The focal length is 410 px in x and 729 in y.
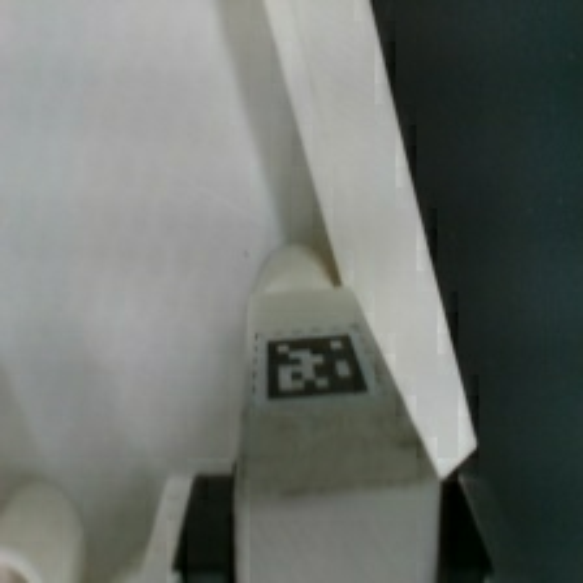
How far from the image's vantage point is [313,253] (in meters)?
0.154

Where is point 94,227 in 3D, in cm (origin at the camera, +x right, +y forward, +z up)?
(-7.3, 15.0, 1.2)

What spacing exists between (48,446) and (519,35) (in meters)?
0.198

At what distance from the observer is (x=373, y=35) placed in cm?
12.0

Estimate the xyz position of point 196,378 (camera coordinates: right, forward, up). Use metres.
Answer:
(-0.039, 0.160, -0.020)

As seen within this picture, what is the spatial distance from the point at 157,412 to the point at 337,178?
0.292 ft

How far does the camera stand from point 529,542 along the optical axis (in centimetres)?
18.0

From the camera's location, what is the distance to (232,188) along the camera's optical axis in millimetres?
150

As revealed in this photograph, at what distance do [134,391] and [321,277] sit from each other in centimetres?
7.7

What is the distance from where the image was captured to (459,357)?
0.166 m

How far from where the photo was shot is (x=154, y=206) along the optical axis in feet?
0.491

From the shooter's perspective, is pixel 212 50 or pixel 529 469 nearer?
pixel 212 50

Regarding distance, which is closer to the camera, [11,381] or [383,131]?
[383,131]

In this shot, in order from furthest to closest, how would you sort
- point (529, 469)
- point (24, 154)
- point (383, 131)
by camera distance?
1. point (529, 469)
2. point (24, 154)
3. point (383, 131)

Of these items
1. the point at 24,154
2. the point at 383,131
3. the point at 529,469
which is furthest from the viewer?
the point at 529,469

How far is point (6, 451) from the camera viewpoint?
0.161 m

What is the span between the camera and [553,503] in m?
0.177

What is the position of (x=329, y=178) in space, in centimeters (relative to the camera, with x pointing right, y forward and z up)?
(1.0, 12.5, 1.9)

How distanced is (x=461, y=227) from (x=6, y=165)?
0.548 feet

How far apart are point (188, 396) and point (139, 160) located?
0.053m

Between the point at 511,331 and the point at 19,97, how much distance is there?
189 millimetres

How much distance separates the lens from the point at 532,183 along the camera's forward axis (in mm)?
158
